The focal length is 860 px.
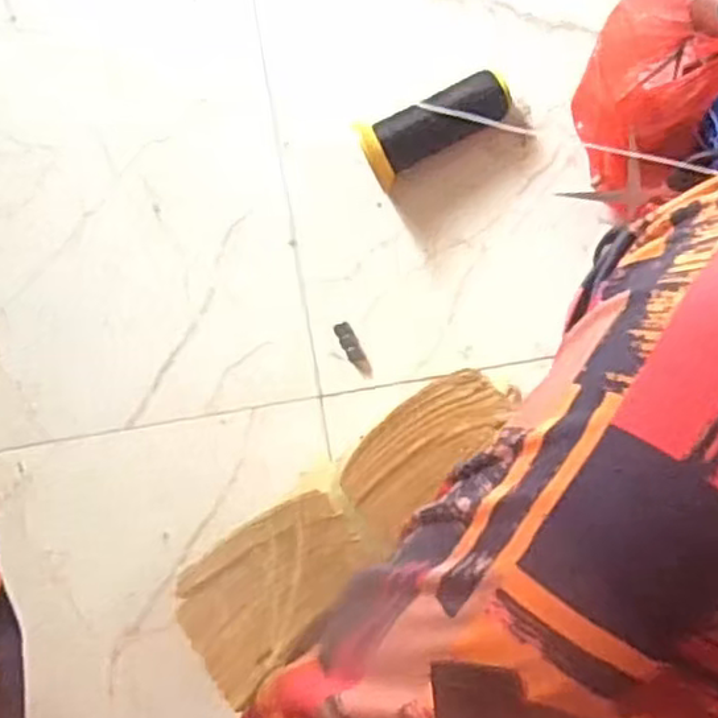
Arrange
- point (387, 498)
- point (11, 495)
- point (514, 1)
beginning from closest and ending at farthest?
point (387, 498)
point (514, 1)
point (11, 495)

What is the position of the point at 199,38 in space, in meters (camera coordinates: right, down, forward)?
(-0.138, -0.281, 0.757)

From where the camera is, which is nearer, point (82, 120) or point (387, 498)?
point (387, 498)

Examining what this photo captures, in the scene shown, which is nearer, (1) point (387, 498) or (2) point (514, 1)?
(1) point (387, 498)

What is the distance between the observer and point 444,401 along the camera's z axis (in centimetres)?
54.5

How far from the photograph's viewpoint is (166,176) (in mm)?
769

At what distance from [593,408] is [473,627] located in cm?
9.5

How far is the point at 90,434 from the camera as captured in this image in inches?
30.65

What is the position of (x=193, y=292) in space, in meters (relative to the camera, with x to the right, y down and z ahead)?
(-0.143, -0.059, 0.760)

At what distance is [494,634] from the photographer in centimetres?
30.6

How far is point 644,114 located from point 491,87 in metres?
0.128

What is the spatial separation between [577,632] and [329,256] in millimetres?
488

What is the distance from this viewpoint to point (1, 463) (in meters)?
0.778

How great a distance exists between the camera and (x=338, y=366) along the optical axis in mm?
728

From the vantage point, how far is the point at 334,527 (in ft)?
1.871

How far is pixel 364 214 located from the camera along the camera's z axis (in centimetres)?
72.0

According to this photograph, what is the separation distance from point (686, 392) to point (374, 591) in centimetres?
17.6

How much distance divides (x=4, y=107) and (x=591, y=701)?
71.1 cm

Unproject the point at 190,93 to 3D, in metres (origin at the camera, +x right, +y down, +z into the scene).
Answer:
(-0.147, -0.234, 0.762)

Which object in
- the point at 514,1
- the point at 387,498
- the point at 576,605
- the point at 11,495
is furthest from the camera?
the point at 11,495

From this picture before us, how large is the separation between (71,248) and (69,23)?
20.3 cm

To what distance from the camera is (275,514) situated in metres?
0.579

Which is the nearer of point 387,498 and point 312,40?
point 387,498
